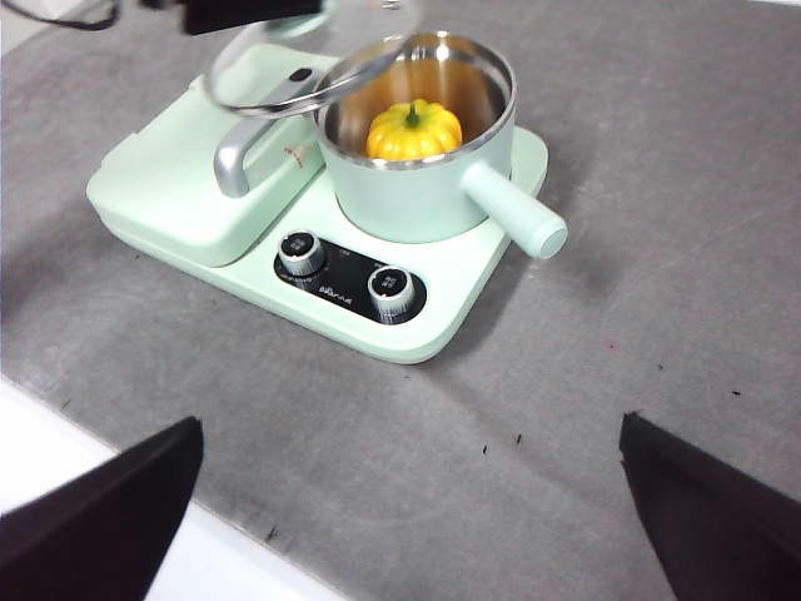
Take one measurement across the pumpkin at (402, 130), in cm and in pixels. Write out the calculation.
True size ≈ 7.9 cm
Edges: (368, 130), (462, 130)
Apparent size = 462 - 368 = 94 px
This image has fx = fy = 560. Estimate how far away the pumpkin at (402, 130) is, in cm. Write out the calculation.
Distance from the camera = focal length * true size / apparent size = 560 * 7.9 / 94 = 47.1 cm
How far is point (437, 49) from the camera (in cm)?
45.7
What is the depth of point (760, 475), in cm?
38.0
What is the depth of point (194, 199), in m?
0.467
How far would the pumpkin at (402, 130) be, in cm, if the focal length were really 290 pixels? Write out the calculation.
Distance from the camera = focal length * true size / apparent size = 290 * 7.9 / 94 = 24.4 cm
